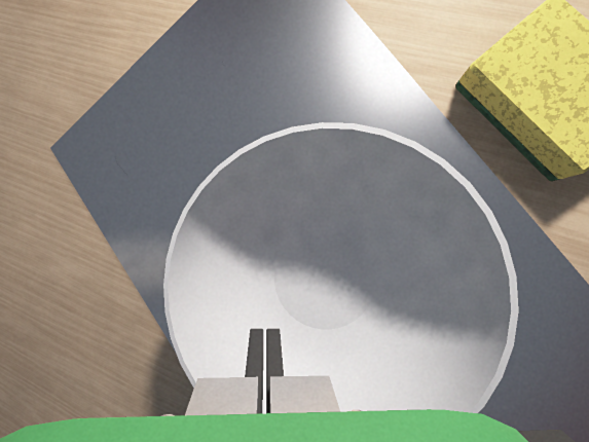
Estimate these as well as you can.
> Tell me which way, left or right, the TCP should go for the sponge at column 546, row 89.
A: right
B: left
A: right
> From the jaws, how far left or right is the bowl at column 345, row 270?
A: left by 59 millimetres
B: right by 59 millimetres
B: right by 59 millimetres
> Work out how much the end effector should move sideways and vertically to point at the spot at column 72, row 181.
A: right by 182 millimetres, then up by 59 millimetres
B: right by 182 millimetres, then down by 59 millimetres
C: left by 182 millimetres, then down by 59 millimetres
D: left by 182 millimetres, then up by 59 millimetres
D: left by 182 millimetres, then up by 59 millimetres
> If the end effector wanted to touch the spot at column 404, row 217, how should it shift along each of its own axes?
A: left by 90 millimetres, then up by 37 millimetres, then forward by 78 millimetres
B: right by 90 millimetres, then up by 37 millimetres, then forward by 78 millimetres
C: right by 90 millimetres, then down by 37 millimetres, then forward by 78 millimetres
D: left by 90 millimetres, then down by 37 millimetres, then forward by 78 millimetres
B: right by 90 millimetres, then up by 37 millimetres, then forward by 78 millimetres
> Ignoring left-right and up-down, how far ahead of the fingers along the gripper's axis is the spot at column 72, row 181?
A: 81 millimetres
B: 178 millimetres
B: 178 millimetres
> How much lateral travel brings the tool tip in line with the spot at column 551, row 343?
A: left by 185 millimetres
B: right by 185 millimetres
B: right by 185 millimetres
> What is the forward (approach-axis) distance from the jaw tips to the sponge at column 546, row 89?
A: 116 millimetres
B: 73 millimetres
B: 73 millimetres
